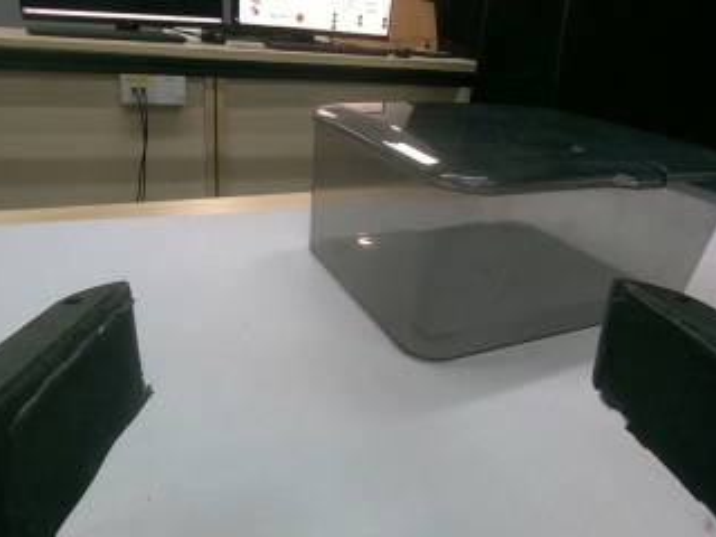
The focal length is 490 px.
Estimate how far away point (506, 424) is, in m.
0.22
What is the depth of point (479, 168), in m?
0.22
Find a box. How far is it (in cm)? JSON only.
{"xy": [515, 224], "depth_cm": 23.1}
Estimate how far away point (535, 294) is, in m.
0.26
